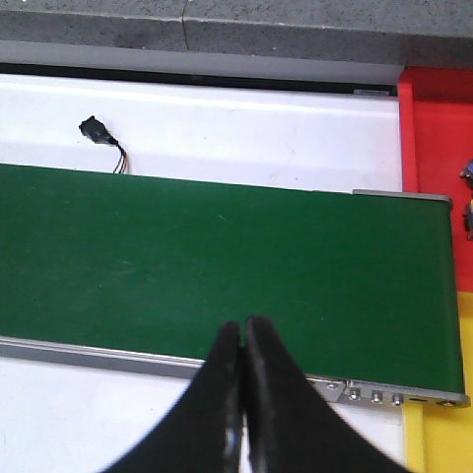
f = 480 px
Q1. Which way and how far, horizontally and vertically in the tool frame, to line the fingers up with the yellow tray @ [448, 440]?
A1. 0.149 m to the right, 0.202 m down

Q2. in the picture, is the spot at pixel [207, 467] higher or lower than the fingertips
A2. lower

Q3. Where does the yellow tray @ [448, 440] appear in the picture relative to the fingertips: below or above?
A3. below

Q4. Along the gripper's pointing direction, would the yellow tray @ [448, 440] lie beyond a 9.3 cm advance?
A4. yes

